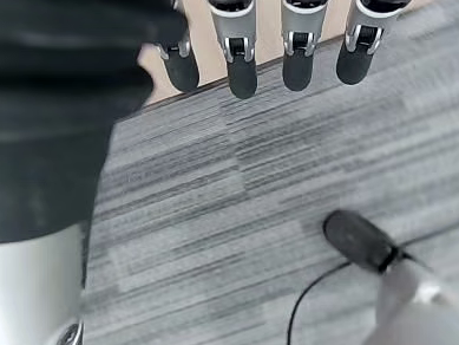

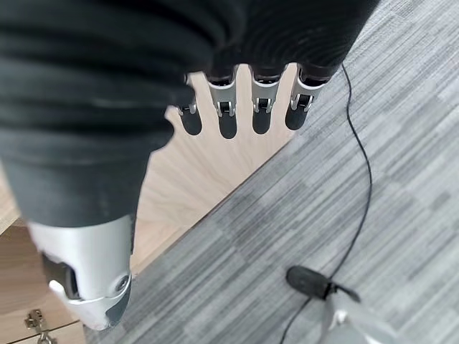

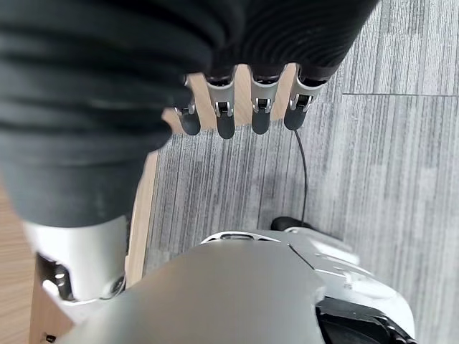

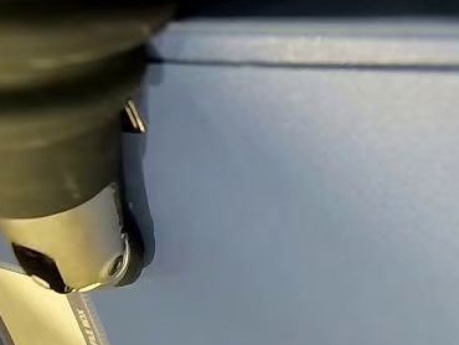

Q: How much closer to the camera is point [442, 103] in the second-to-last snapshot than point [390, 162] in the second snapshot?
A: 4.6 inches.
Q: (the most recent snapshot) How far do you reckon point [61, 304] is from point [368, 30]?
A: 4.7 inches.
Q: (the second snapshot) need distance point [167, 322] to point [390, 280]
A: 23.3 inches.
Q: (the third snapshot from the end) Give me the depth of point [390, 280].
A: 22.0 inches.
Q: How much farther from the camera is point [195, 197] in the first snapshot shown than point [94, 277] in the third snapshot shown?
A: 21.3 inches.
